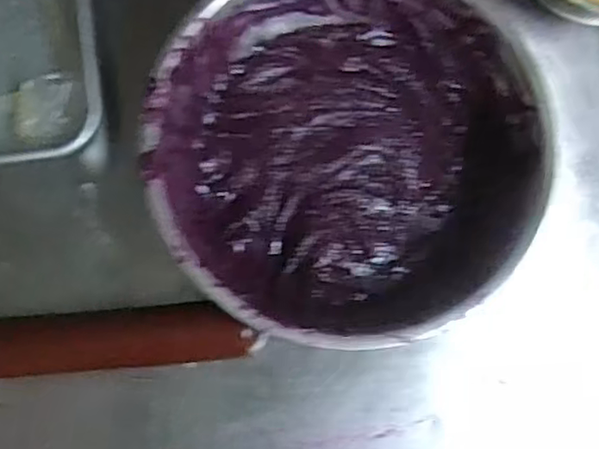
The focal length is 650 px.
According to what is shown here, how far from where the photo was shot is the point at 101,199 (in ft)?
1.541

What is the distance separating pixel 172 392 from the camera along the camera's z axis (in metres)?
0.442

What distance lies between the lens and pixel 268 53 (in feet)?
1.552

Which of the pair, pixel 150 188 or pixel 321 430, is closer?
pixel 150 188

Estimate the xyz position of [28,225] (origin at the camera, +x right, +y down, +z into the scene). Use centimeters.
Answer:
(-19.3, 0.1, 45.3)

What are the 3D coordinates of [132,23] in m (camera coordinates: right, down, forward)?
(-0.136, -0.160, 0.534)

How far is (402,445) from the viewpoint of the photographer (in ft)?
1.467

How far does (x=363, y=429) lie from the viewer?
1.471 ft

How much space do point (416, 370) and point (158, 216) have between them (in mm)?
208

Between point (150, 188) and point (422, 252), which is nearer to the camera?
point (150, 188)

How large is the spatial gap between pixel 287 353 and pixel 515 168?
0.639 feet

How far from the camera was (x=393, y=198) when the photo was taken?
1.515ft

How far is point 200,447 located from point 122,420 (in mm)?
57

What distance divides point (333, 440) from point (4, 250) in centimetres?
26.8

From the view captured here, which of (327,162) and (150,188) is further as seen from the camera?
(327,162)

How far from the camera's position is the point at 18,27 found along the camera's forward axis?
1.644 ft

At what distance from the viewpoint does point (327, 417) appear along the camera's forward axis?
44.9cm

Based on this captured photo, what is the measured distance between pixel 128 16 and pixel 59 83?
10.9cm

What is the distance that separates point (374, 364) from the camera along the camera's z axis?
17.89 inches

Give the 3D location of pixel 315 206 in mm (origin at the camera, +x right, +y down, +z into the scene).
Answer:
(10, -12, 458)

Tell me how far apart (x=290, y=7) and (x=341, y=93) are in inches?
2.66
